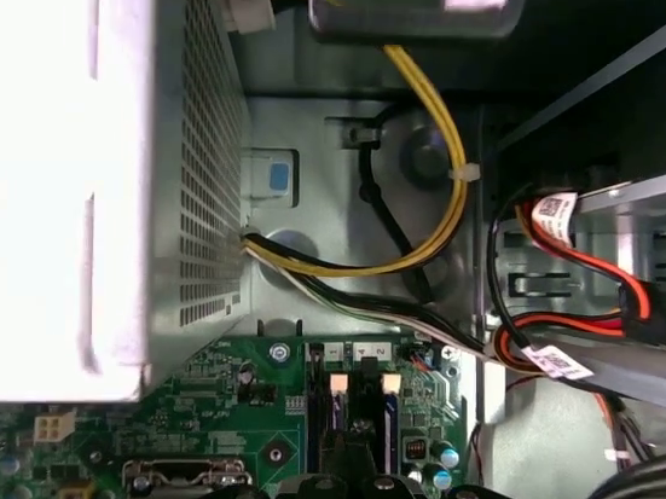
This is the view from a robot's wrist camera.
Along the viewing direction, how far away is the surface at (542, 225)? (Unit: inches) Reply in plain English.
Looks like 6 in.
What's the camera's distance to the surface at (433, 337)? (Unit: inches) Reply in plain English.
I'd say 8 in.
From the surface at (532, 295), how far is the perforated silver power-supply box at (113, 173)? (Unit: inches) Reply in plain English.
Somewhere around 8 in.
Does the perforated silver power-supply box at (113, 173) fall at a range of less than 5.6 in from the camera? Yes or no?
yes
